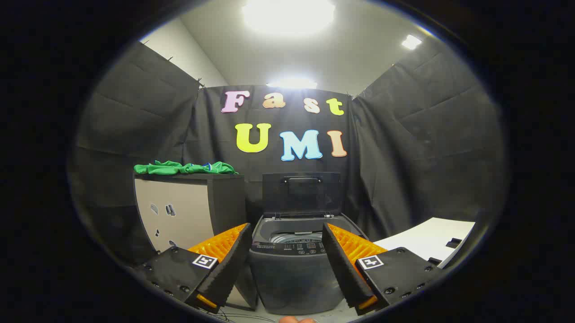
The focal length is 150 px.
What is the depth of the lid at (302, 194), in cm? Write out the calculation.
Actual size: about 35.1 cm
Edge pixels: (263, 194), (341, 194)
Size in the image = 341 - 263 = 78 px
Distance from the camera = focal length * actual size / size in the image = 150 * 35.1 / 78 = 67.5 cm
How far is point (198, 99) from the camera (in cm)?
111.2
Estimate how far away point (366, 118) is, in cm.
125.8
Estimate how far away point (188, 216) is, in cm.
27.8
